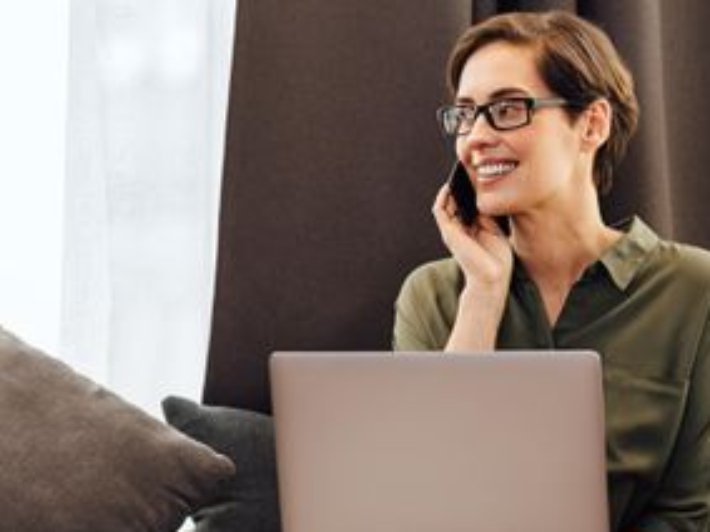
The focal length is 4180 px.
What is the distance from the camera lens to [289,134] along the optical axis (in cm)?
704

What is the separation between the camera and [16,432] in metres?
6.15

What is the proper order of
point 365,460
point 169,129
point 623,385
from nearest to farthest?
point 365,460 < point 623,385 < point 169,129

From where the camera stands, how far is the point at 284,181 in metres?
7.02

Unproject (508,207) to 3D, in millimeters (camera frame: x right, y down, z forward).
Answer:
(227, -87, 6205)

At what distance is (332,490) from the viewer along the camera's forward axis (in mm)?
5035

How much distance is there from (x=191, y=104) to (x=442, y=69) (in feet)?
1.42

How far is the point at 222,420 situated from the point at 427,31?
35.9 inches

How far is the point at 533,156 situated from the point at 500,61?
0.56 ft

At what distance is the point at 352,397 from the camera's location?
5.02 meters

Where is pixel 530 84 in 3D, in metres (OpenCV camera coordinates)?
(0.26, -0.27, 6.26)

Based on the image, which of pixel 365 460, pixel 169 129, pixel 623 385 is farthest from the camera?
pixel 169 129

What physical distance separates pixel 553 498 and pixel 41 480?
129cm

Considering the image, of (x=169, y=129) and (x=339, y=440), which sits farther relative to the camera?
(x=169, y=129)

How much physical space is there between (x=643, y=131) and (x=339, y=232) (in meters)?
0.55

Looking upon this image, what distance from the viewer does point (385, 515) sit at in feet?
16.5

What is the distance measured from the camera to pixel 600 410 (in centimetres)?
498

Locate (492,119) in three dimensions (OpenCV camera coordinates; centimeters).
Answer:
(21, -22, 623)

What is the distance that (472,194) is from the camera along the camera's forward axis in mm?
6422

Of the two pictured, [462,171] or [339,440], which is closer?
[339,440]

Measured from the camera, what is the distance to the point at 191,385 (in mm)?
7027

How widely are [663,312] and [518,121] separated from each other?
388mm

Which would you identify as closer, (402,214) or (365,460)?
(365,460)
